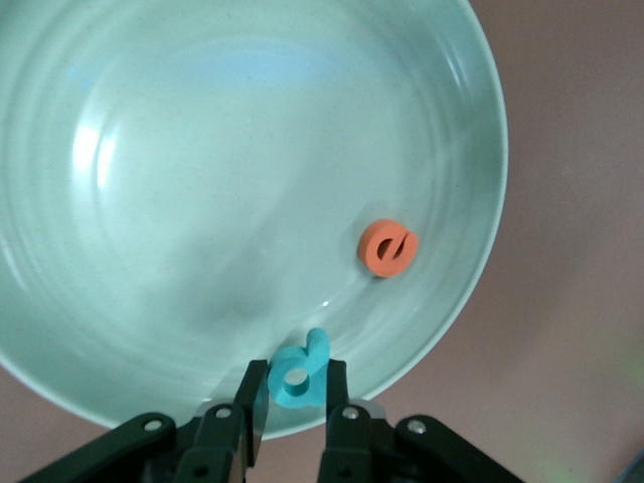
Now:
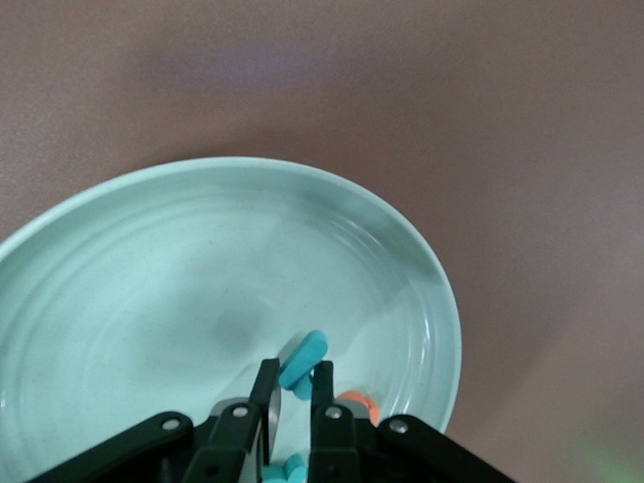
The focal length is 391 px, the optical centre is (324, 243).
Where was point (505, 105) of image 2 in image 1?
out of view
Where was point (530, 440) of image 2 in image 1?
[571, 299]
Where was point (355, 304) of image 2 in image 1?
[389, 109]
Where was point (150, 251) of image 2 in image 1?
[161, 15]
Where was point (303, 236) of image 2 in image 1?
[330, 15]
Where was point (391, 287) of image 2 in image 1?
[429, 84]
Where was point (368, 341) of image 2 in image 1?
[403, 157]
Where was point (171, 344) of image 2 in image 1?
[191, 140]
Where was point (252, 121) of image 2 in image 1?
out of view
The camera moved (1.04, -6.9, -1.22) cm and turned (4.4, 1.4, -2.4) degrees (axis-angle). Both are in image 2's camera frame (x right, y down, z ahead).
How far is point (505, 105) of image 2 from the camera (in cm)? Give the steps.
In image 1: out of view, so can't triangulate
Depth ≈ 17.7 cm
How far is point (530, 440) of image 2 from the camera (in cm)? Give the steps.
In image 1: (571, 299)
Lens distortion: small
With the camera's turn undone = (571, 299) rotated by (-4.4, -1.4, 2.4) degrees = (558, 339)
Parallax in y = 339 - 440 = -101 px
Pixels from centre = 339 - 243 = 96 px
Depth = (focal length × move down - pixels from centre × move ahead) / parallax = (391 × (-6.9) - 96 × (-1.22)) / (-101) = (-2697.9 - (-117.12)) / (-101) = -2580.78 / (-101) = 25.6 cm
